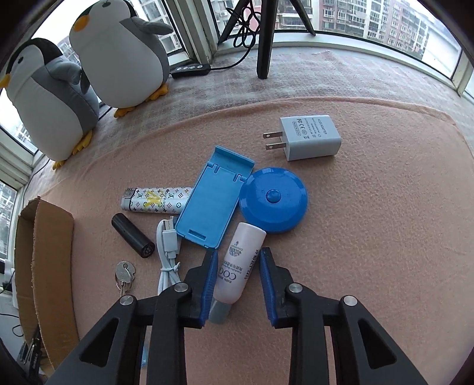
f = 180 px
Report x, y, z in centimeters for the patterned lighter, relative to the camera, with axes x right, y down, z forward. [-8.3, -0.5, 14.9]
How many centimeters is the white tube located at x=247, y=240 from the camera along each axis? The axes are x right, y down, z forward; give signed x, y, z. [0.6, 2.2, 11.4]
